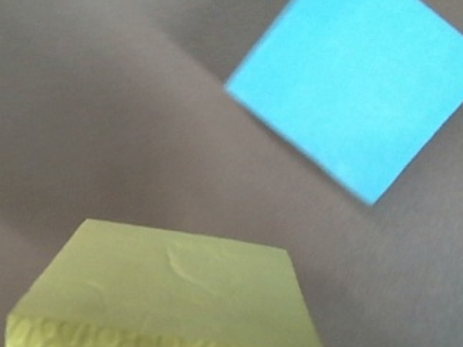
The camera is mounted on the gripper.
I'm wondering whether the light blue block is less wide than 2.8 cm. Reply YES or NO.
NO
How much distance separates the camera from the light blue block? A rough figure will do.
Roughly 17 cm
